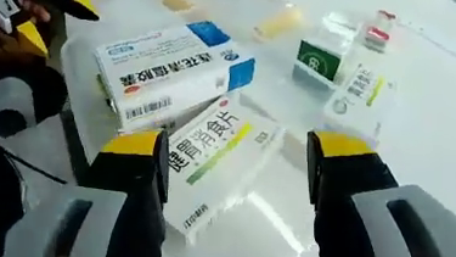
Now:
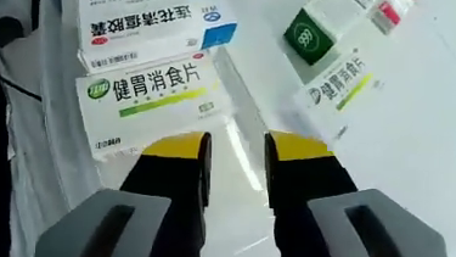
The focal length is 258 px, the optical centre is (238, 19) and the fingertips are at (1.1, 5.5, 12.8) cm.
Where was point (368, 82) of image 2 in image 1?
[382, 84]
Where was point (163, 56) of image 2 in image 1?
[196, 103]
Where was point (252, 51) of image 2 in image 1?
[271, 91]
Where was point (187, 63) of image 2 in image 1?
[219, 113]
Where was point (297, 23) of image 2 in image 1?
[302, 55]
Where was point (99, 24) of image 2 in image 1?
[127, 77]
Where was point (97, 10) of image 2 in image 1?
[123, 67]
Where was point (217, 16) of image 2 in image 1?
[235, 56]
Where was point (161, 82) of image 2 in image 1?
[207, 137]
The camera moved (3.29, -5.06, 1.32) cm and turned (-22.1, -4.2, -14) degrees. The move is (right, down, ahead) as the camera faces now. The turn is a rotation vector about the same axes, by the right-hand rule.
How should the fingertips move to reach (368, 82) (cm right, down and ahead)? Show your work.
Same point in image 1: (382, 84)
Lens distortion: too large to triangulate
Depth ~ 23.8 cm
Right of the camera ~ 13.5 cm
Down from the camera ~ 6.5 cm
From the fingertips = (right, down, depth) - fingertips = (13.5, 6.5, 23.8) - (1.1, 5.5, 12.8) = (12.4, 1.0, 11.0) cm
Is that point where the fingertips would close? no
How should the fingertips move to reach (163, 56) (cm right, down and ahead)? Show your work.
Same point in image 1: (196, 103)
Lens distortion: small
With the camera's turn undone = (196, 103) rotated by (22.1, 4.2, 14) degrees = (210, -8)
Shift in y = -8 - 56 = -64 px
Pixels from centre = -8 - 19 = -27 px
Depth = (focal length * move down - pixels from centre * move ahead) / shift = (258 * (-5.06) - (-27) * 1.32) / (-64) = (-1305.48 - (-35.64)) / (-64) = -1269.84 / (-64) = 19.8 cm
Right of the camera ~ -5.9 cm
Down from the camera ~ 3.0 cm
From the fingertips = (right, down, depth) - fingertips = (-5.9, 3.0, 19.8) - (1.1, 5.5, 12.8) = (-7.0, -2.5, 7.0) cm
Is that point where the fingertips would close? no
